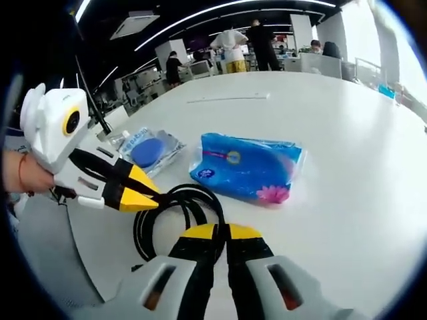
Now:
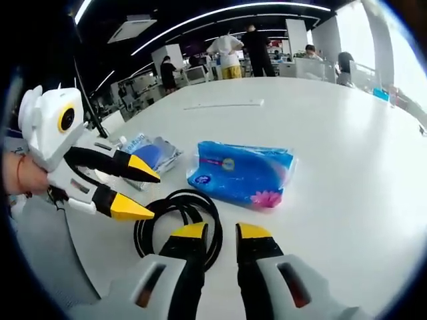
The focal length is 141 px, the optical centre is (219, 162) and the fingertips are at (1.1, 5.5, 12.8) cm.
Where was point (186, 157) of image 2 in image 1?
[190, 150]
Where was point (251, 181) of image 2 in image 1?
[257, 175]
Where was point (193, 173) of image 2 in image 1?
[196, 166]
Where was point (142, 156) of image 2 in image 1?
[144, 149]
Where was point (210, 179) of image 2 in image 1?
[214, 173]
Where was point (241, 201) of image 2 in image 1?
[246, 196]
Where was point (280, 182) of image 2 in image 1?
[288, 176]
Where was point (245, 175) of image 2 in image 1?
[251, 169]
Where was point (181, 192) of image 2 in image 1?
[183, 187]
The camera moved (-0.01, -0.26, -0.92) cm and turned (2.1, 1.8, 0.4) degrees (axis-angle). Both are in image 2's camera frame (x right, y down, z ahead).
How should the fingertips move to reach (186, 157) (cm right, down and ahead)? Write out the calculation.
Match in image 1: (190, 150)
Lens distortion: small
With the camera's turn undone = (190, 150) rotated by (-2.1, -1.8, -0.4) degrees = (185, 155)
Disparity in y = 155 - 157 = -2 px, too small to triangulate
Estimated depth ≈ 26.4 cm
Right of the camera = (x - centre x) · depth / focal length = (186 - 219) · 26.4 / 141 = -6.2 cm
Down from the camera = (y - centre y) · depth / focal length = (157 - 162) · 26.4 / 141 = -0.9 cm
From the fingertips = (right, down, depth) - fingertips = (-6.2, -0.9, 26.4) - (1.1, 5.5, 12.8) = (-7.3, -6.4, 13.6) cm
Between the fingers? no
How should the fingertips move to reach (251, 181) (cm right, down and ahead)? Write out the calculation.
Match in image 1: (257, 175)
Lens distortion: small
With the camera's turn undone = (257, 175) rotated by (-2.1, -1.8, -0.4) degrees = (253, 180)
Disparity in x = 253 - 251 = 2 px, too small to triangulate
Estimated depth ≈ 17.5 cm
Right of the camera = (x - centre x) · depth / focal length = (251 - 219) · 17.5 / 141 = 4.0 cm
Down from the camera = (y - centre y) · depth / focal length = (181 - 162) · 17.5 / 141 = 2.4 cm
From the fingertips = (right, down, depth) - fingertips = (4.0, 2.4, 17.5) - (1.1, 5.5, 12.8) = (2.9, -3.1, 4.7) cm
Between the fingers? no
